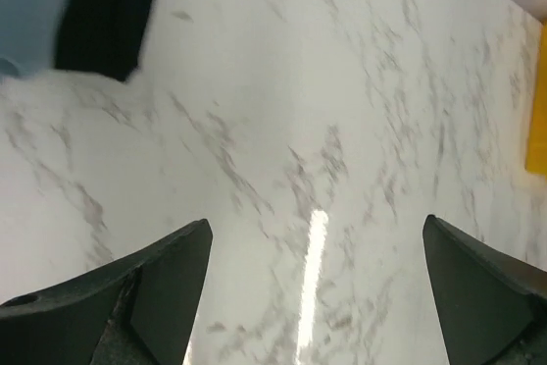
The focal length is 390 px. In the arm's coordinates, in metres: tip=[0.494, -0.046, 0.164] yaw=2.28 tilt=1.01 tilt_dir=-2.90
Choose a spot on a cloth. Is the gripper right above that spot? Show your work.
Cloth: at (103, 25)
Going straight down, the gripper lands at: (192, 203)
Error right in the picture ≈ -0.058 m
Error up in the picture ≈ 0.105 m
Picture right, in the arm's axes = (cos(yaw), sin(yaw)) = (cos(2.28), sin(2.28)) = (-0.651, 0.759)
Picture up, in the arm's axes = (-sin(yaw), cos(yaw)) = (-0.759, -0.651)
Move = error right × picture right + error up × picture up = -0.058 × (-0.651, 0.759) + 0.105 × (-0.759, -0.651) = (-0.042, -0.112) m
New position = tip + move = (0.494, -0.046) + (-0.042, -0.112) = (0.452, -0.158) m
Distance to move = √((-0.042)² + (-0.112)²) = 0.120 m
Lined up (within 0.02 m)? 0.120 ≥ 0.02, so no
